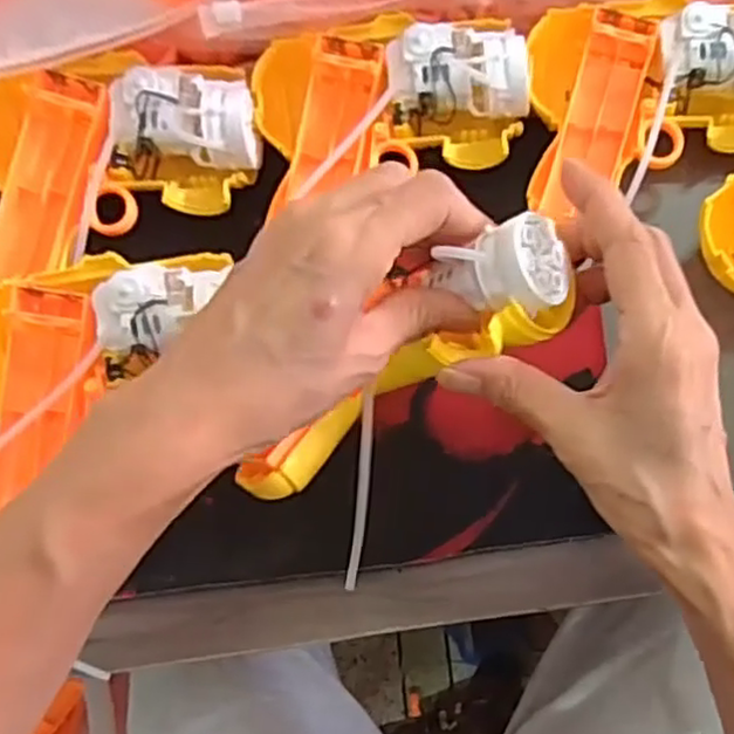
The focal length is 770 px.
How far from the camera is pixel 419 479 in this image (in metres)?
0.374

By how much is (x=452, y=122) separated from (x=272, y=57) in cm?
9.8

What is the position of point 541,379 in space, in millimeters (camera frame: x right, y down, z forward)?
(66, 6, 283)

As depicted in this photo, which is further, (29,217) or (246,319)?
(29,217)

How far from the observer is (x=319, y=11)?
0.430m

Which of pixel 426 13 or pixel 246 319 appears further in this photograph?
pixel 426 13

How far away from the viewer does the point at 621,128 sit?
0.401 metres

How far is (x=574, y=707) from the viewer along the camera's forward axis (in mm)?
437

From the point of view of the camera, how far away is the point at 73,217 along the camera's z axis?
0.424 metres

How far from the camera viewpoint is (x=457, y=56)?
1.349ft

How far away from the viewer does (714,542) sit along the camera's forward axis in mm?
257

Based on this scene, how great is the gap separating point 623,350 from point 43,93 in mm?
315

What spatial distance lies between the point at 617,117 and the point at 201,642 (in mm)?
332

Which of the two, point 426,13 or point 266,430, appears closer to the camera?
point 266,430

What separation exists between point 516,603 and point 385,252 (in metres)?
0.179

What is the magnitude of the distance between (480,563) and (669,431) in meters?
0.133

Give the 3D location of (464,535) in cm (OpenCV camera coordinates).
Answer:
(4.8, 8.3, 36.0)

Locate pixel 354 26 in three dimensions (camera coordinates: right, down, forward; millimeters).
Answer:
(0, -164, 434)

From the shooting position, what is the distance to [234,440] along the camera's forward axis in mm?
272

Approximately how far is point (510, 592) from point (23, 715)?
204mm

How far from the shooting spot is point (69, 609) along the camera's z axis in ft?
0.871
